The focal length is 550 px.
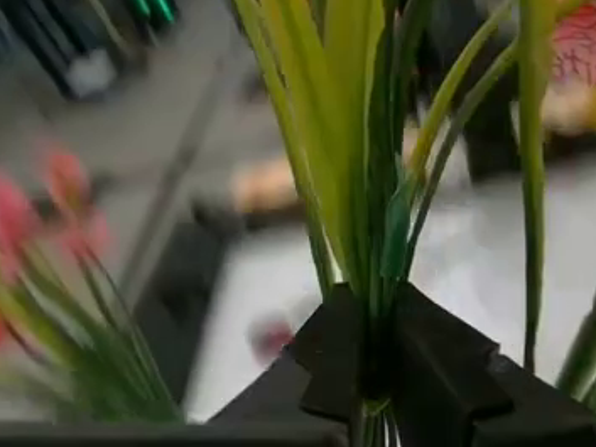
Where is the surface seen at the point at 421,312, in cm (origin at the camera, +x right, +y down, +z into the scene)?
(2.0, 1.5, 8.9)

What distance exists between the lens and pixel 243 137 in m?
2.878

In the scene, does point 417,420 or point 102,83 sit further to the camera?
point 102,83

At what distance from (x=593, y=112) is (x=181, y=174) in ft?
7.927

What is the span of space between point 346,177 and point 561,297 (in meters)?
0.464

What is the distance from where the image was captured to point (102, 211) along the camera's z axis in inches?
114.46

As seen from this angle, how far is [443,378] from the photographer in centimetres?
6.9

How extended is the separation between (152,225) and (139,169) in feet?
1.976

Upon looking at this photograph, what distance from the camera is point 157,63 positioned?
4.321 m

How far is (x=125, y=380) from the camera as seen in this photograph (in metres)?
0.299

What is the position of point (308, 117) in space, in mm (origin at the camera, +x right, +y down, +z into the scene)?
(2, -19, 97)

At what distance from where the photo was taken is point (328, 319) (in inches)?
3.39

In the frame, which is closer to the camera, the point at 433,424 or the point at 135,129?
the point at 433,424

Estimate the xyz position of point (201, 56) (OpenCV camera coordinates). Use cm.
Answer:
(-69.8, -122.2, 403.3)

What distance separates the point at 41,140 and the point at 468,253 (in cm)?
409.0

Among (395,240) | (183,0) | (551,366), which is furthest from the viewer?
(183,0)

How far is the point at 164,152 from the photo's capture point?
312.1 cm

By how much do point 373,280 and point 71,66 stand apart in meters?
4.904

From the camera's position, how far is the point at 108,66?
14.436 ft

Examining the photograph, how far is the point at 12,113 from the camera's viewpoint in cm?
477.7

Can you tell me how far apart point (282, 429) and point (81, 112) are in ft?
14.800

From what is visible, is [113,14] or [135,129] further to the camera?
[113,14]

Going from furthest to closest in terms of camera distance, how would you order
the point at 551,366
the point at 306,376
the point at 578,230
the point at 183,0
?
the point at 183,0, the point at 578,230, the point at 551,366, the point at 306,376
